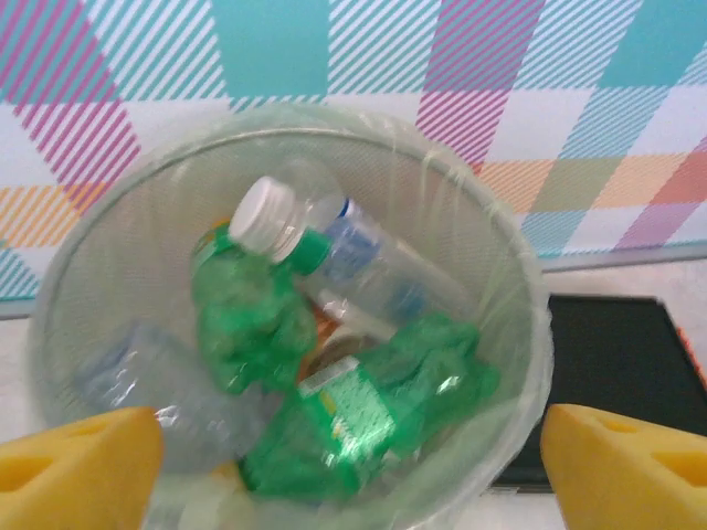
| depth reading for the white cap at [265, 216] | 24 centimeters. |
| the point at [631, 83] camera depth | 42 centimeters. |
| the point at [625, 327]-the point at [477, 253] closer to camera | The point at [477, 253]. |
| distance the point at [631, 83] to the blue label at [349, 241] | 36 centimeters. |
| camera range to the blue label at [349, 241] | 26 centimeters. |
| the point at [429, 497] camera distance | 17 centimeters. |
